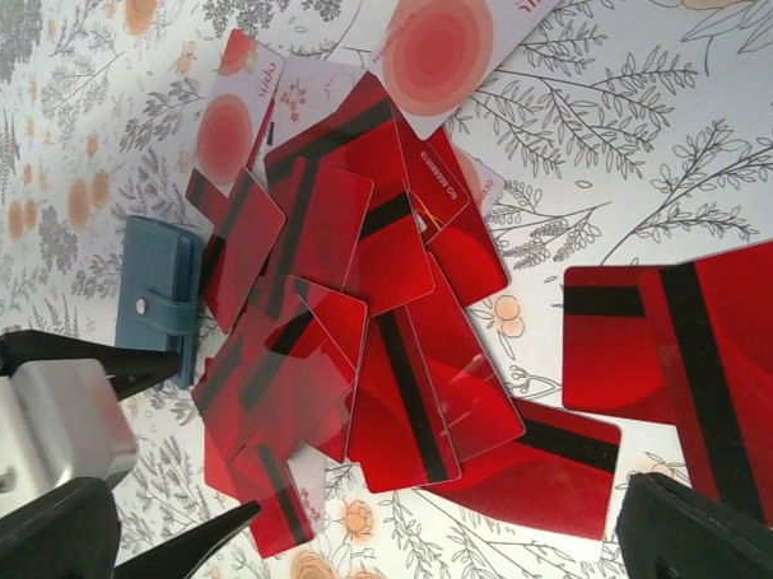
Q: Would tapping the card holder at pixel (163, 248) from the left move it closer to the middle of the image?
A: yes
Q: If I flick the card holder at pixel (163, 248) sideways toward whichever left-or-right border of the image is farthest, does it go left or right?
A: right
